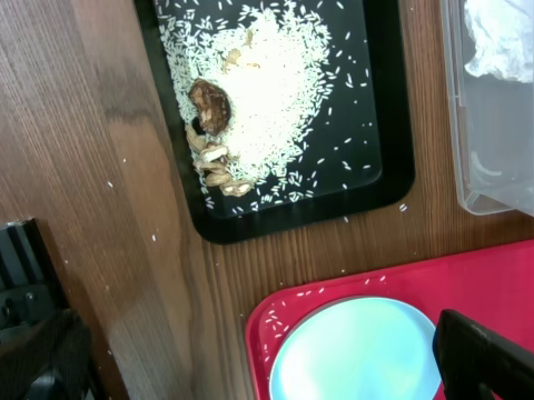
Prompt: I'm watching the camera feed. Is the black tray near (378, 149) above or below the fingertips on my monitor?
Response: In the photo, the black tray near (378, 149) is above the fingertips.

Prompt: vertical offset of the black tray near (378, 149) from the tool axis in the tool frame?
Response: The gripper should go 32 millimetres down.

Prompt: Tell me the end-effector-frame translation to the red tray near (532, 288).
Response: It's 301 millimetres to the right, 191 millimetres down and 245 millimetres forward.

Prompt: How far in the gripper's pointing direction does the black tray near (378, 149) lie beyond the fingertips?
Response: The black tray near (378, 149) is 252 millimetres ahead.

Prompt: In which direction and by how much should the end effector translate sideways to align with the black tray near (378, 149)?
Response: Around 108 millimetres to the right.

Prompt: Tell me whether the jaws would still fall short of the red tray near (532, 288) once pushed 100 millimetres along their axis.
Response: Yep

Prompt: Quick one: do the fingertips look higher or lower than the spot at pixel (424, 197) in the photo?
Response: In the photo, the fingertips appear lower than the spot at pixel (424, 197).

